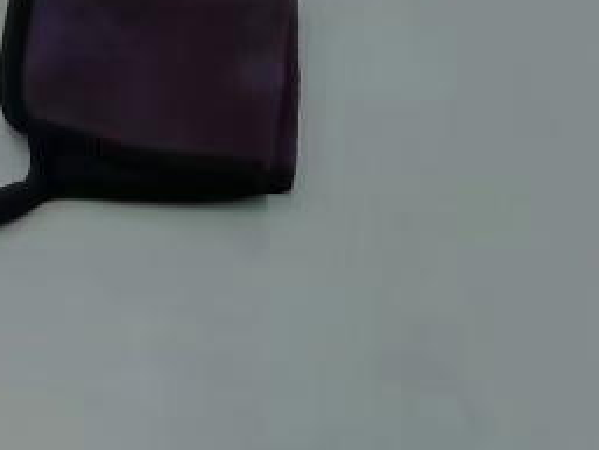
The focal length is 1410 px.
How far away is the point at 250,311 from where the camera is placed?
1.761 feet

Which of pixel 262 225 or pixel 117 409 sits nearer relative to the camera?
pixel 117 409

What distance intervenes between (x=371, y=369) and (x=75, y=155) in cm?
14.5

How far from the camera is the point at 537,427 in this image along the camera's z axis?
1.698 ft

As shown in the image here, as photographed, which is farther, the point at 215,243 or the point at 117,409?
the point at 215,243

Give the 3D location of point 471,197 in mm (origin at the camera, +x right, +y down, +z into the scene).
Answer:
(70, -11, 573)

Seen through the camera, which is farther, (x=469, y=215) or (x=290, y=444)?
(x=469, y=215)

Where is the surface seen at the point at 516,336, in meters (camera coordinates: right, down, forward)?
(0.082, 0.043, 0.538)

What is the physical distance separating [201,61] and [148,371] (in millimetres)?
138

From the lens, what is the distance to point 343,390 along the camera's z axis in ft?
1.709

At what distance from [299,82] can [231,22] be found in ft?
0.127

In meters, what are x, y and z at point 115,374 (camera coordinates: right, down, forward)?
(-0.068, 0.055, 0.518)

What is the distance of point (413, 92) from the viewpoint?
60.0 cm

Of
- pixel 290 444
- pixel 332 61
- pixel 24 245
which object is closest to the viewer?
pixel 290 444

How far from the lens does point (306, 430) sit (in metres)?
0.511

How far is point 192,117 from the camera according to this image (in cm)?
56.7

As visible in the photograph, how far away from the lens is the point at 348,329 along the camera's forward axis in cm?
53.5

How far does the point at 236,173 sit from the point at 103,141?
54 millimetres

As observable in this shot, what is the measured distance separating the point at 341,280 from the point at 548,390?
0.291 feet

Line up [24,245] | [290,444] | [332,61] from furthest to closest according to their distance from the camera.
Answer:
[332,61], [24,245], [290,444]

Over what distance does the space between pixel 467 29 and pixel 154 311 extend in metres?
0.195

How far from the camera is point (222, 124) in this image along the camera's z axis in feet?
1.855

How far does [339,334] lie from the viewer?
534mm
